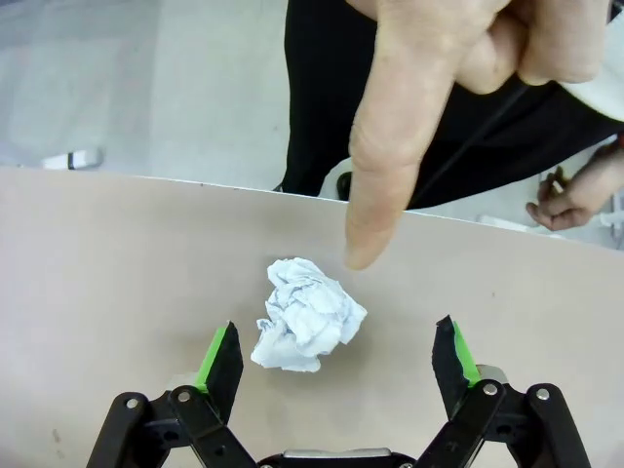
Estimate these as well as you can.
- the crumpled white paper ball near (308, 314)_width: 0.047 meters
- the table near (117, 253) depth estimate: 0.176 meters
